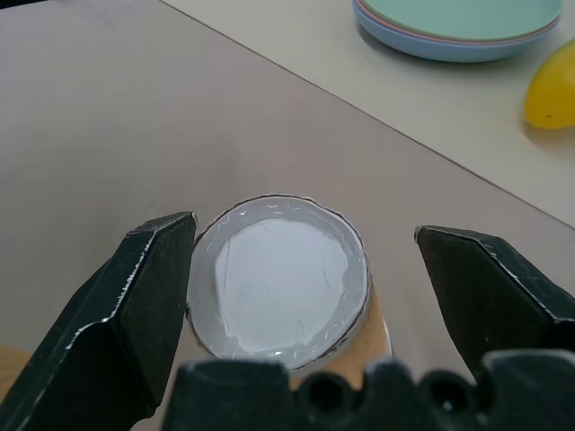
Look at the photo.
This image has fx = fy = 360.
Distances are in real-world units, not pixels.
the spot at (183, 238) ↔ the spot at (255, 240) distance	27 millimeters
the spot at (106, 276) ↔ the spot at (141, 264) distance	6 millimeters
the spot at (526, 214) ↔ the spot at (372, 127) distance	126 millimeters
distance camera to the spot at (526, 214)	229 millimeters
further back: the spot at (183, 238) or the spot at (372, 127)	the spot at (372, 127)
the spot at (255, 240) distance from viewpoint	111 millimeters
